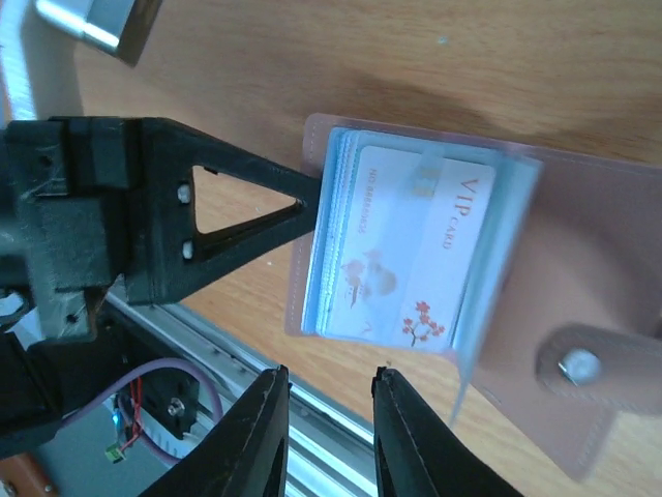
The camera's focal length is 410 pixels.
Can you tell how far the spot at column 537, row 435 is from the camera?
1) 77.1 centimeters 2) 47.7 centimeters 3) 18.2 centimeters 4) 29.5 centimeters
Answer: 3
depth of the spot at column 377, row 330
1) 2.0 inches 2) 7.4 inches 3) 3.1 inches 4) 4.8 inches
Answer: 2
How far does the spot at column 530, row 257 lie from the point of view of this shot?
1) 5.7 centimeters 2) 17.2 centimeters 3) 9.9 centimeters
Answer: 2
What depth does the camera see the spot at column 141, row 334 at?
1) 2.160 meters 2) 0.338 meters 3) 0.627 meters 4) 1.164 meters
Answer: 2
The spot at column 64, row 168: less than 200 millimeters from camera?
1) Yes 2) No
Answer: 1
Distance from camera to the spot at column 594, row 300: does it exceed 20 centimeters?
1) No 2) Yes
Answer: 1
